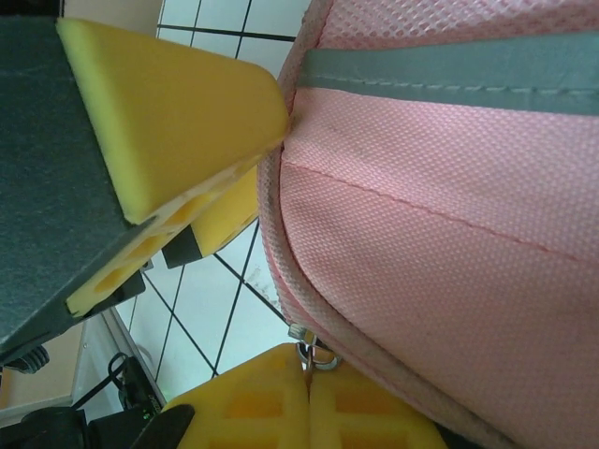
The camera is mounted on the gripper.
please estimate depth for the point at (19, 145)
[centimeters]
5.5 centimeters.

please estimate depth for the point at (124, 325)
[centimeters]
52.6 centimeters.

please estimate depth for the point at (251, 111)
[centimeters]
7.2 centimeters.

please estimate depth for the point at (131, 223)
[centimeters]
5.7 centimeters.

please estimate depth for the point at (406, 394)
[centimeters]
6.3 centimeters.

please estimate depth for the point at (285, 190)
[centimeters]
8.1 centimeters.

